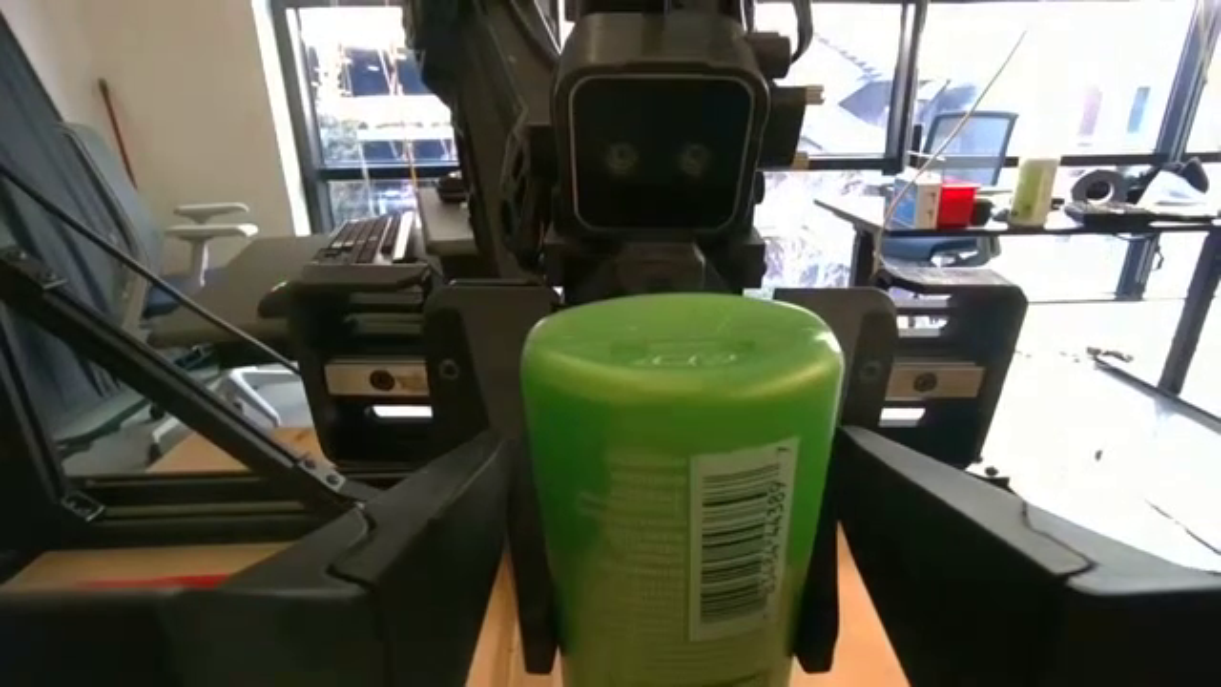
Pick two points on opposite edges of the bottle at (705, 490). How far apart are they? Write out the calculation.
Actual size ≈ 3.5 cm
Edges: (537, 490), (823, 490)
Size in the image = 823 − 537 = 286 px
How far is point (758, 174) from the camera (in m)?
0.167
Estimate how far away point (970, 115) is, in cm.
296.7
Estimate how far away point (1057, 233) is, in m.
2.017
